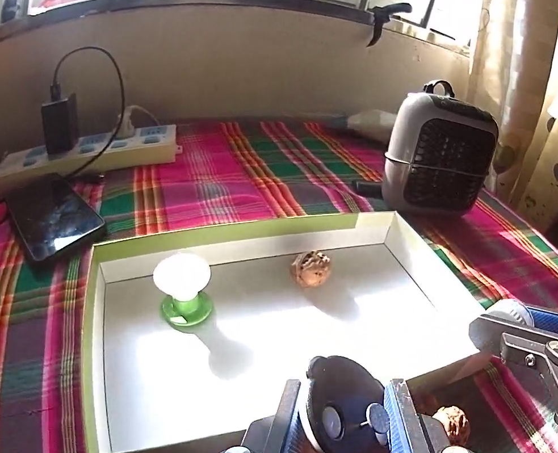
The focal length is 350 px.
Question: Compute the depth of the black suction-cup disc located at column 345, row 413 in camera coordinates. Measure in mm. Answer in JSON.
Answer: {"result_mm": 94}

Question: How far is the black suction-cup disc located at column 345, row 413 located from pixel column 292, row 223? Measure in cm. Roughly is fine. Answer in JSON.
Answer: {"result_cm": 18}

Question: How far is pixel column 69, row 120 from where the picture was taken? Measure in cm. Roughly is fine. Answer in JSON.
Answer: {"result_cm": 36}

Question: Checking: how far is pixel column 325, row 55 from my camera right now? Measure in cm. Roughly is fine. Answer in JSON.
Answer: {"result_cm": 55}

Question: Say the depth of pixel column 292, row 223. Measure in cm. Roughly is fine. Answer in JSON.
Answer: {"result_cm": 26}

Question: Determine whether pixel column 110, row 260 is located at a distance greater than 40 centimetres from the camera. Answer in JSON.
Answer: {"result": false}

